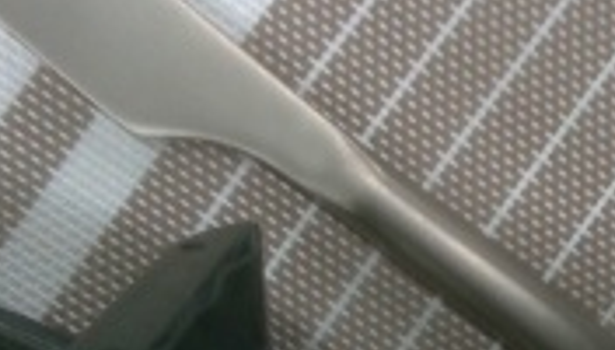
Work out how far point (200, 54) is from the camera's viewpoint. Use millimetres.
127 millimeters

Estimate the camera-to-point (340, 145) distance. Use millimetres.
125 millimeters

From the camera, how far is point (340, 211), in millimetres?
125 millimeters

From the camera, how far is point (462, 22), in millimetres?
125 millimeters

